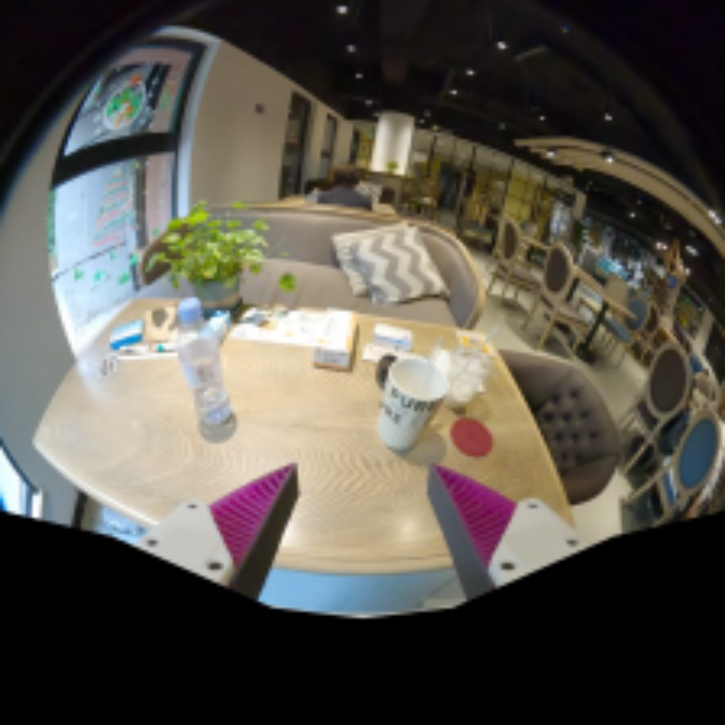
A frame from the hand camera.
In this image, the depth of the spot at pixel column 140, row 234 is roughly 119.9 centimeters.
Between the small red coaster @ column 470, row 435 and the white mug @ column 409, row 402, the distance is 20.4 centimeters.
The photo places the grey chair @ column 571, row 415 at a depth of 79.1 centimeters.
